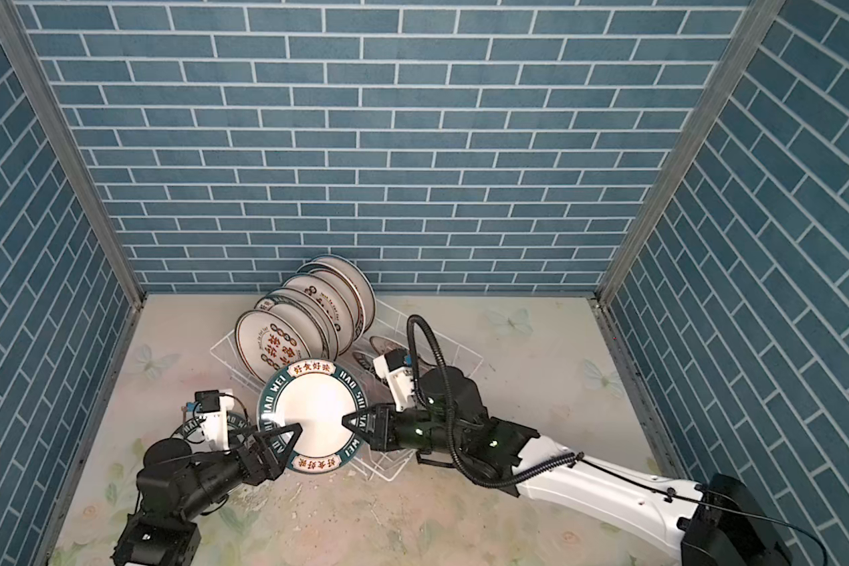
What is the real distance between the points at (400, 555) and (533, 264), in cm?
75.1
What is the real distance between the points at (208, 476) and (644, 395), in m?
0.970
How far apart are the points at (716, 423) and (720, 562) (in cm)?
60.0
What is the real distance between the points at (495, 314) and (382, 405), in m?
0.630
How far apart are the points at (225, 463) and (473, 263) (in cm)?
78.6
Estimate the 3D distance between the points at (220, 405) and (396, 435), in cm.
25.1
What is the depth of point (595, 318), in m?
1.220
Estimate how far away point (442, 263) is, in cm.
120.8
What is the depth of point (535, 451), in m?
0.584
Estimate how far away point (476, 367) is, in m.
0.951
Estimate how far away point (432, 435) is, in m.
0.667
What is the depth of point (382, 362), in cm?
73.3
